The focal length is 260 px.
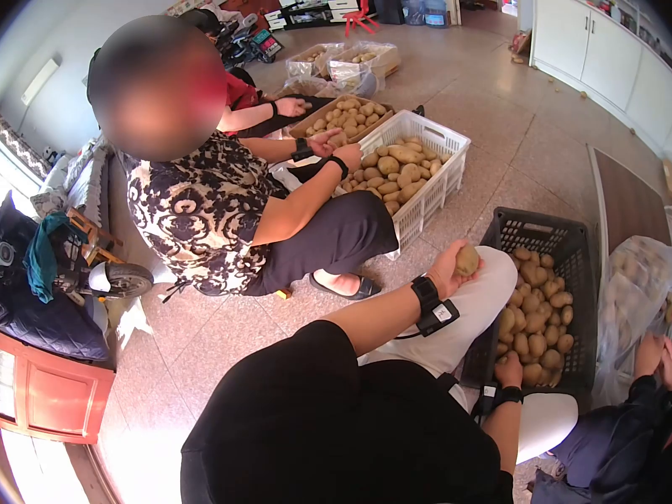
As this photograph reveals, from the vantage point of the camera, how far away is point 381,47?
147.5 cm

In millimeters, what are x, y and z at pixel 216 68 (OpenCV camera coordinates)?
(-270, -425, 436)

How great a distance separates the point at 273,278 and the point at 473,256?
19.16 inches

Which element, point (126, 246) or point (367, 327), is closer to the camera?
point (367, 327)

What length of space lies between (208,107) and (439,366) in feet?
2.232

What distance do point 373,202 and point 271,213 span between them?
0.712 feet

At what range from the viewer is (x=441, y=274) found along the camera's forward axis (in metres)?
0.421

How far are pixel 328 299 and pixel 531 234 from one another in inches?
29.37

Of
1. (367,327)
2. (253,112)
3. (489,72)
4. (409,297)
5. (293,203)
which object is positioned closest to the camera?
(367,327)

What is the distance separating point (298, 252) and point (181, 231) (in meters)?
0.273

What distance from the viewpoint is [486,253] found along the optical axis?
1.506 feet

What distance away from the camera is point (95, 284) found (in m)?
0.849

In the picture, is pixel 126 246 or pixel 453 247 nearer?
pixel 453 247

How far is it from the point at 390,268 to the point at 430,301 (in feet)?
1.741

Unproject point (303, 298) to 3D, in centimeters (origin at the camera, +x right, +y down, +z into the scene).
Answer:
(-12.1, 17.7, 96.7)

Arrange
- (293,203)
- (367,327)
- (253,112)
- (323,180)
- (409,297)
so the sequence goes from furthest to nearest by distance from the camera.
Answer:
(253,112) → (323,180) → (293,203) → (409,297) → (367,327)

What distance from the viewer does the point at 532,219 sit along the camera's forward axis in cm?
58.2

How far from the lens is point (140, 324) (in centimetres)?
114.6

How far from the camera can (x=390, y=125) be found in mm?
917

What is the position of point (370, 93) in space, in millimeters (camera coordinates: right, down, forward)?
(195, -887, 1249)

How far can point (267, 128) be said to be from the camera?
3.511 feet

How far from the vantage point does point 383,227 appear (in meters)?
0.571

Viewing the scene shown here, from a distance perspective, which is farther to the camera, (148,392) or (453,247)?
(148,392)
